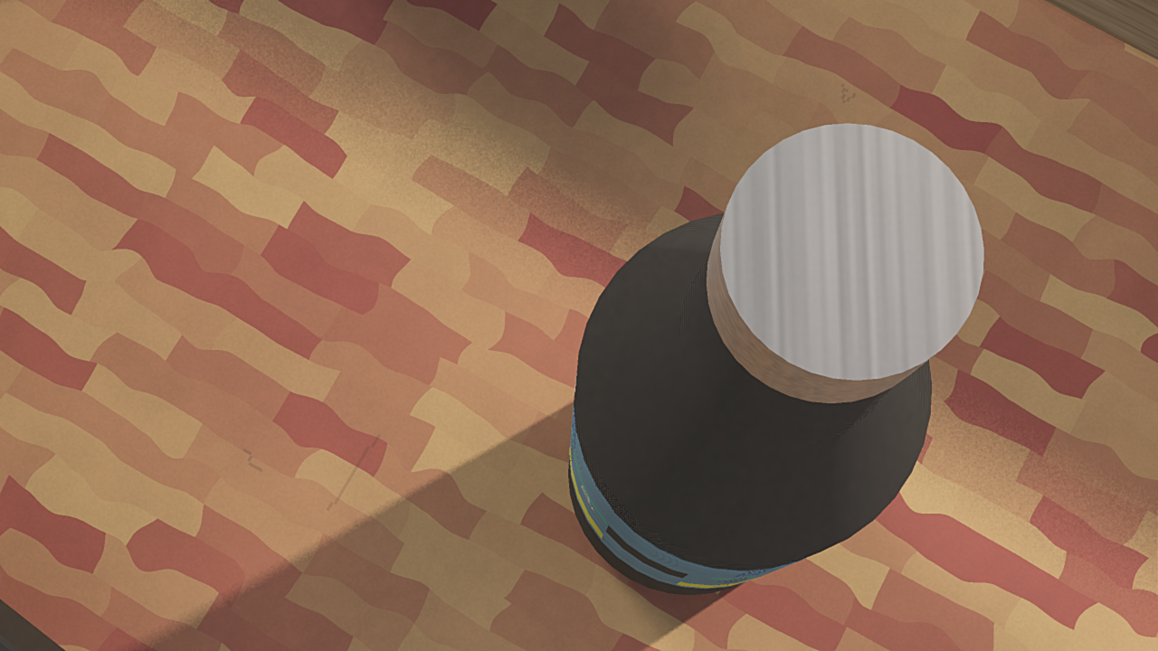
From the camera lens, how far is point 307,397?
1.369ft

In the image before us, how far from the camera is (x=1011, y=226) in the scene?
42.9 cm

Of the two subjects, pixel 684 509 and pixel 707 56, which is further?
pixel 707 56

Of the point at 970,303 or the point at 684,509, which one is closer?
the point at 970,303

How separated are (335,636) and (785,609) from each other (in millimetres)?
110

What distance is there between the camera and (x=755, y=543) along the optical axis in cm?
26.7

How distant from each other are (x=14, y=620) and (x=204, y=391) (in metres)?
0.071

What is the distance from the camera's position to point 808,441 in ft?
0.765

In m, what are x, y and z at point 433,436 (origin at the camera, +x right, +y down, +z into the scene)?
(-0.036, 0.028, 0.416)

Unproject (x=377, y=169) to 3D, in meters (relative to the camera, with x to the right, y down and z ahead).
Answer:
(-0.052, -0.040, 0.429)

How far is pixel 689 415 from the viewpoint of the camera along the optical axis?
0.797 ft

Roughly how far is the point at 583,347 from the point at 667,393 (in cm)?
3.5

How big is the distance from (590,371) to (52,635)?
0.646ft

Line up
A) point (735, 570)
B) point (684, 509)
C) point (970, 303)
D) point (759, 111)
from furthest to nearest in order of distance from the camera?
point (759, 111), point (735, 570), point (684, 509), point (970, 303)

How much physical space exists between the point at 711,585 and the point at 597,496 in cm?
5.6

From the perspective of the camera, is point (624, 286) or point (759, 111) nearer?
point (624, 286)

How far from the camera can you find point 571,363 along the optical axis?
420 millimetres

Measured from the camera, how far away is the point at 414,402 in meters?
0.417

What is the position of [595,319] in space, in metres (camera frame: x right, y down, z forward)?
(0.003, -0.001, 0.277)

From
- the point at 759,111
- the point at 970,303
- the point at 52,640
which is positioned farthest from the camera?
the point at 759,111

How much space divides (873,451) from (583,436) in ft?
0.175

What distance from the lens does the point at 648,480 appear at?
26.4cm

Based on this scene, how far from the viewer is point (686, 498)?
26.0cm
